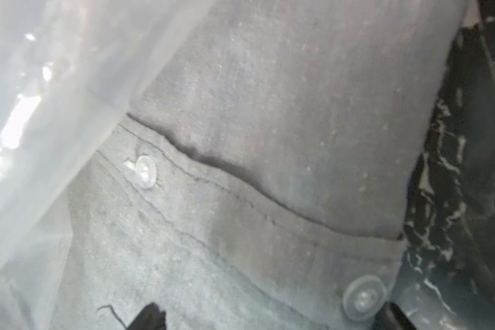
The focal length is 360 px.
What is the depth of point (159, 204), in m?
0.13
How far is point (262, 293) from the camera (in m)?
0.10
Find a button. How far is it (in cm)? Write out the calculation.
Location: (365, 296)
Edges: (346, 316), (381, 281)
Apparent span = sqrt((381 - 346)^2 + (316 - 281)^2) = 49 px
True span: about 1.2 cm
Distance = focal length * true span / apparent span = 360 * 1.2 / 49 = 8.8 cm
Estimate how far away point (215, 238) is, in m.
0.11
